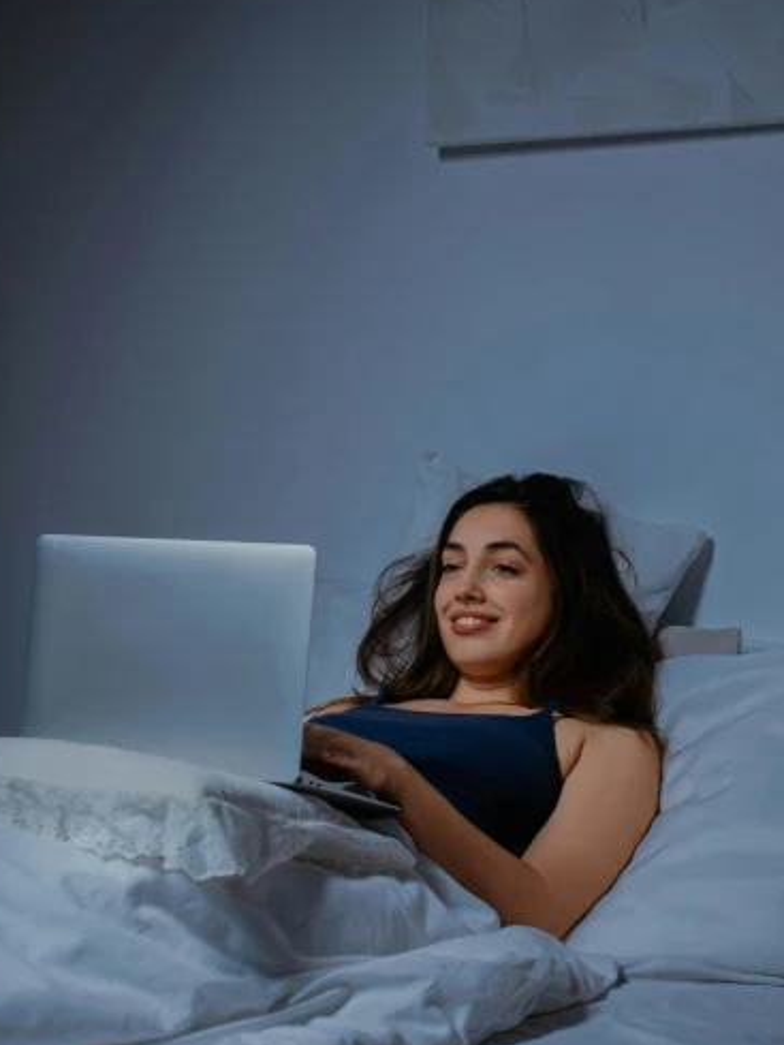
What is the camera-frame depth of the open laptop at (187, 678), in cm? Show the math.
Edges: (27, 664), (309, 662)
Actual size across the line of sight ≈ 24.6 cm
Size in the image = sqrt((309 - 27)^2 + (664 - 662)^2) = 282 px
Focal length ≈ 1870 px
Depth = focal length * actual size / size in the image = 1870 * 24.6 / 282 = 163.1 cm
